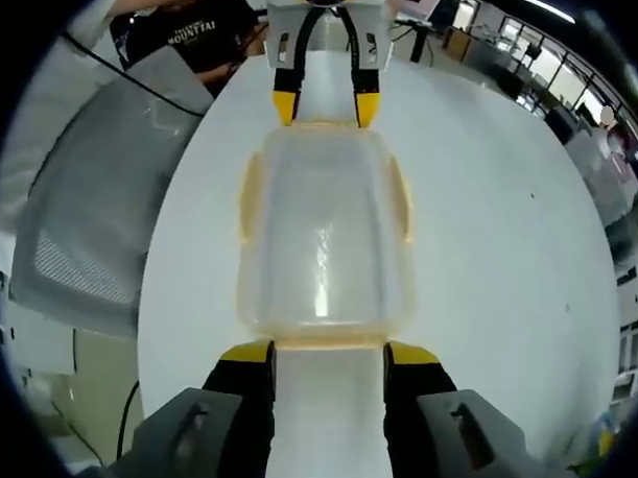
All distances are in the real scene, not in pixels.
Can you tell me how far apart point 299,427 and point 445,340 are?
0.160 metres

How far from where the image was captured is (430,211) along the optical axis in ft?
0.764

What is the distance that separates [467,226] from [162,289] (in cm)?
35.8

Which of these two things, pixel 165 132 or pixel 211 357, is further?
pixel 165 132

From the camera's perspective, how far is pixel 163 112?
26.1cm

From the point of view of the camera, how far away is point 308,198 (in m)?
0.212

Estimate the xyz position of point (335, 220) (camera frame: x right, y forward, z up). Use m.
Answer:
(0.015, 0.204, 0.017)

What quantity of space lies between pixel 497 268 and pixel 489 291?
1.41 inches

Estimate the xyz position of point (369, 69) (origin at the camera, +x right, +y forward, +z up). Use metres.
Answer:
(0.040, 0.139, 0.140)

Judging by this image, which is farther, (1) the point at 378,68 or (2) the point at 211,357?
(2) the point at 211,357

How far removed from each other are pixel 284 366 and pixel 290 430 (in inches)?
2.55

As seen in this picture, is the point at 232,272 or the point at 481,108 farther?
the point at 481,108

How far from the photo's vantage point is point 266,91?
13.55 inches

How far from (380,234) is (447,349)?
134 mm

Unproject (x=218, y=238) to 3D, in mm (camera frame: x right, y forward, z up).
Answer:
(-105, 216, 1)

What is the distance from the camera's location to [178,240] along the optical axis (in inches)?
8.49

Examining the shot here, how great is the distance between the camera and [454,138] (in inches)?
11.76

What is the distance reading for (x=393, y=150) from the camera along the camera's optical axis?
27.2cm

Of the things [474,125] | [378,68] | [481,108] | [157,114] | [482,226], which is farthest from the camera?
[481,108]

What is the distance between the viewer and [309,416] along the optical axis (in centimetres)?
14.7

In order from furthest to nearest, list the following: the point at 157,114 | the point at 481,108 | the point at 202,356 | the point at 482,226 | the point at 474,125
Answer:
the point at 481,108
the point at 474,125
the point at 157,114
the point at 482,226
the point at 202,356

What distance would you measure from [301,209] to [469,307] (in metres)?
0.202

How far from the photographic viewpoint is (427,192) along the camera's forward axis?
244 millimetres
